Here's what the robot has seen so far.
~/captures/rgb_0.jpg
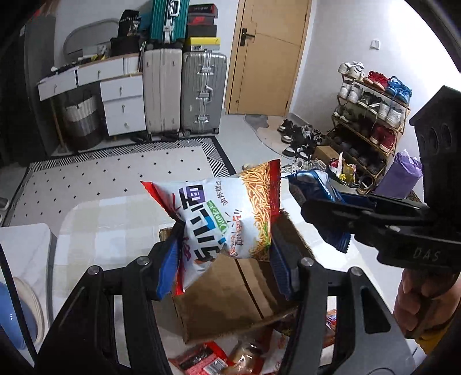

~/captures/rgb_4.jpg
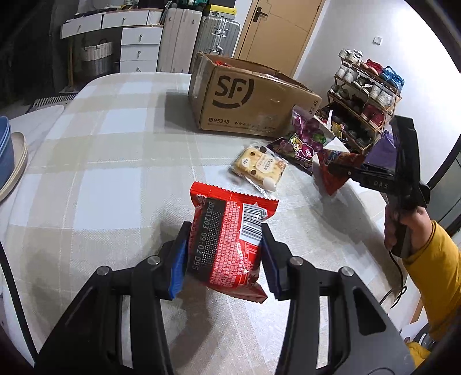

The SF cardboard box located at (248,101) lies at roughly 0.3 meters from the camera.
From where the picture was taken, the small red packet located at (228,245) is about 0.1 meters away.
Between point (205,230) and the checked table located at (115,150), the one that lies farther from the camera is the checked table located at (115,150).
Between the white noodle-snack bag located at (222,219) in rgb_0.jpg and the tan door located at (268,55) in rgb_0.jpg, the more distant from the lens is the tan door.
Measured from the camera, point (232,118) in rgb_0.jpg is 2.2 meters away.
